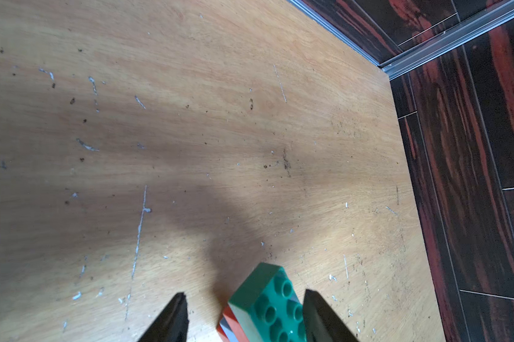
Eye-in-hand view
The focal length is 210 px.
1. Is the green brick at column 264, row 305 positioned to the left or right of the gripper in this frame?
right
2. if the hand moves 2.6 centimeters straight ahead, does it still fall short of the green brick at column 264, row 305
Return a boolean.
false
